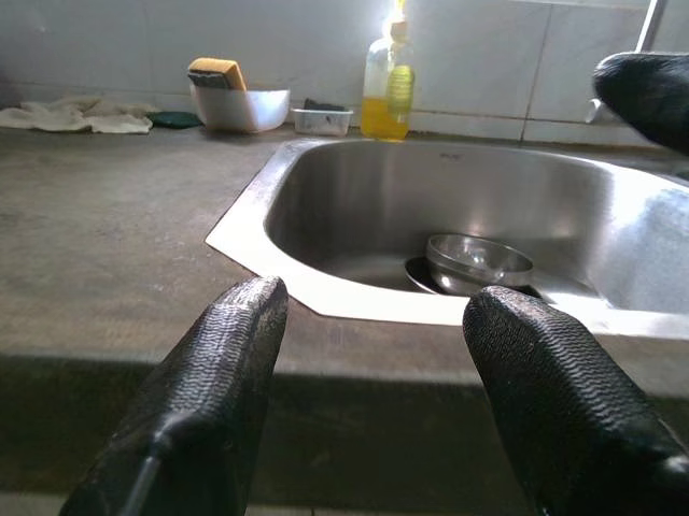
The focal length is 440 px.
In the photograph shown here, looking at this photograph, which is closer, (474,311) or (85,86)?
(474,311)

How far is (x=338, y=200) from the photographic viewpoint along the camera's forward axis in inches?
22.88

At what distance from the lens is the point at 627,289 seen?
531 millimetres

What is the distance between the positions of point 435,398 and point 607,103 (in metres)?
0.134

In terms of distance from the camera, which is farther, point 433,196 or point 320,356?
point 433,196

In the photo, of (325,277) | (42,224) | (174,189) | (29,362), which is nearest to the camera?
(29,362)

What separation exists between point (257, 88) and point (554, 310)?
25.06 inches

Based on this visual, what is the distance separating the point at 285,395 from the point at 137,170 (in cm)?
31.2

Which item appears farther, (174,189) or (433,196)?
(433,196)

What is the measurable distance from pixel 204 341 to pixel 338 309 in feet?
0.415

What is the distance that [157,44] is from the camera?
620 millimetres

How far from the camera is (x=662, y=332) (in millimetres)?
191

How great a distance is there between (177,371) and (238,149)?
1.489 ft

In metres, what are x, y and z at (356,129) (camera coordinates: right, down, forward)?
(0.015, -0.186, 0.633)

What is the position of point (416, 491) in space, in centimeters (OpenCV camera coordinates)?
(2.8, 9.6, 17.9)

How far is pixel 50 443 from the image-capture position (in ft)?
0.561

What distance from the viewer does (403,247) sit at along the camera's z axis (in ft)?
2.135

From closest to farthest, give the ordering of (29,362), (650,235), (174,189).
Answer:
(29,362) → (174,189) → (650,235)

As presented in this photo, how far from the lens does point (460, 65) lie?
2.046 feet

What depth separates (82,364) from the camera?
0.509ft

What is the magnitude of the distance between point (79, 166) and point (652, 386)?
43.8cm

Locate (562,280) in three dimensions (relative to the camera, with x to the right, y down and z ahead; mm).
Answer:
(303, 32, 612)

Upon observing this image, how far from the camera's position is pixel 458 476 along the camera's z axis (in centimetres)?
17.4
